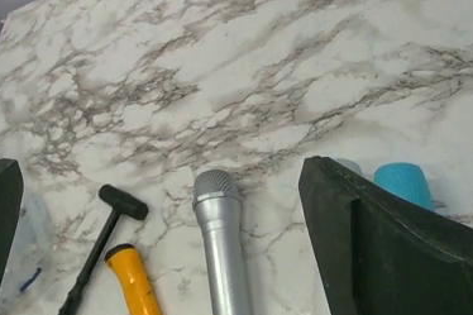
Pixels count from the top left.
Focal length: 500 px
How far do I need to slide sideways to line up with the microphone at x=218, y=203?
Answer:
That's 4.3 cm right.
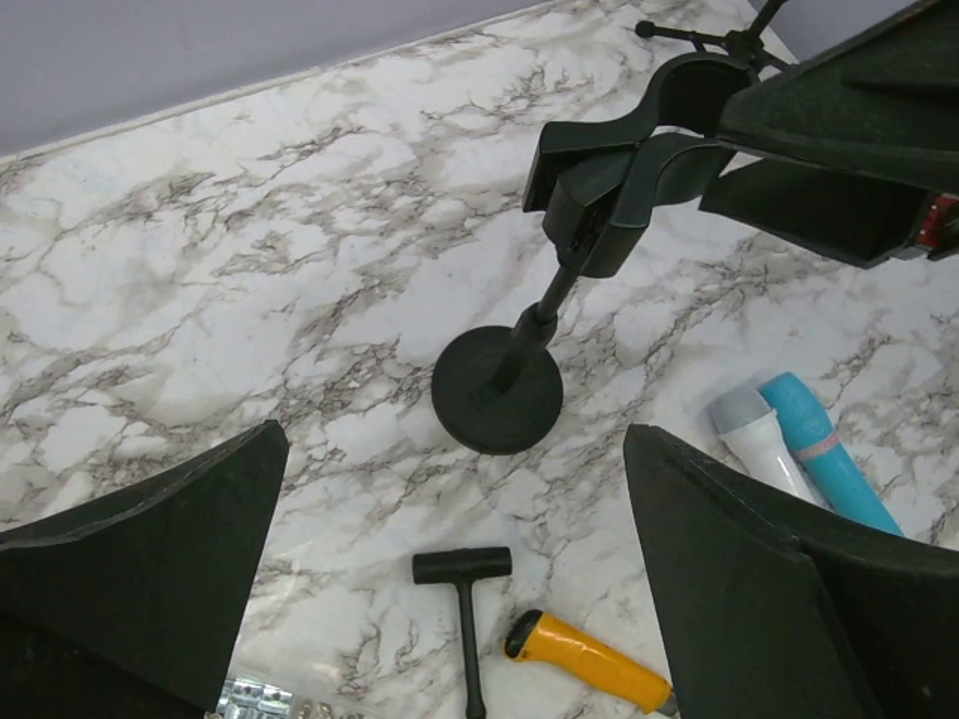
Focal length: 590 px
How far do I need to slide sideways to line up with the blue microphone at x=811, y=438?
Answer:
That's 28.1 cm right.
